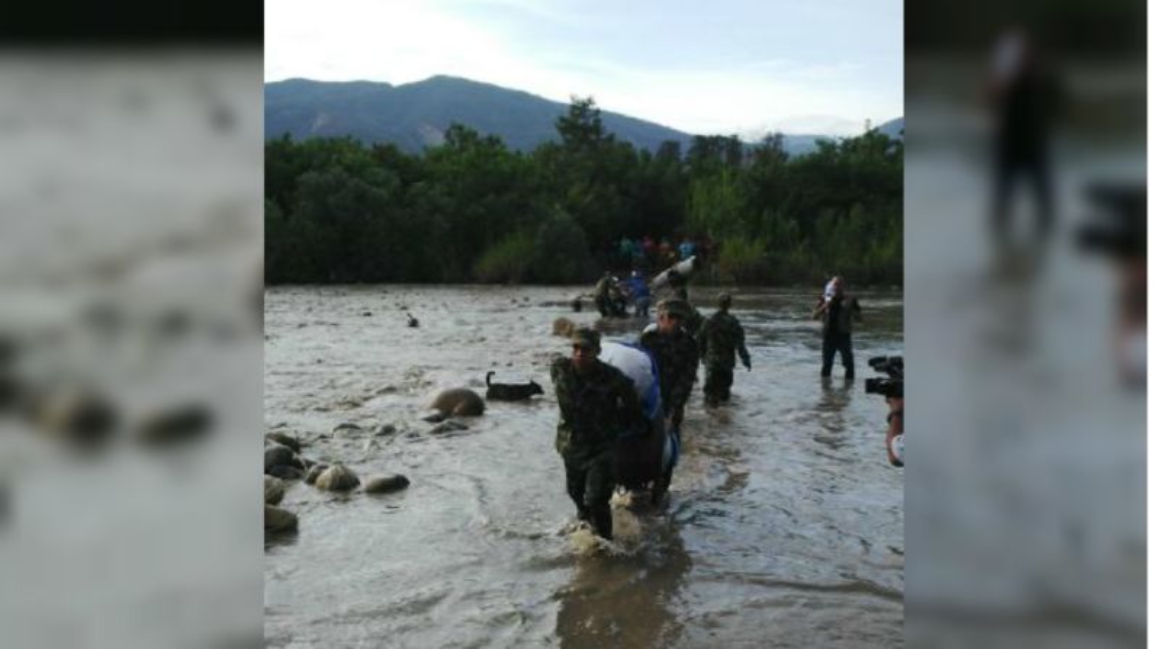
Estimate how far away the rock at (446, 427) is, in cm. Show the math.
Edge pixels: (429, 431), (469, 426)
Real span: about 37.5 cm
Span in pixels = sqrt((469 - 429)^2 + (431 - 426)^2) = 40 px
Focal length: about 1090 px
Distance = focal length * real span / span in pixels = 1090 * 37.5 / 40 = 1021.9 cm
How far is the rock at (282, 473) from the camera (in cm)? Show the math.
Edge pixels: (264, 471), (304, 473)
Real span: about 30.3 cm
Span in pixels = sqrt((304 - 264)^2 + (473 - 471)^2) = 40 px
Distance = focal length * real span / span in pixels = 1090 * 30.3 / 40 = 825.7 cm
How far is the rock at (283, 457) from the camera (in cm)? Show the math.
Edge pixels: (263, 465), (303, 465)
Real span: about 30.6 cm
Span in pixels = 303 - 263 = 40 px
Distance = focal length * real span / span in pixels = 1090 * 30.6 / 40 = 833.9 cm
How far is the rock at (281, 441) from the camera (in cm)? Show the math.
Edge pixels: (265, 434), (302, 446)
Real span: about 32.1 cm
Span in pixels = sqrt((302 - 265)^2 + (446 - 434)^2) = 39 px
Distance = focal length * real span / span in pixels = 1090 * 32.1 / 39 = 897.2 cm
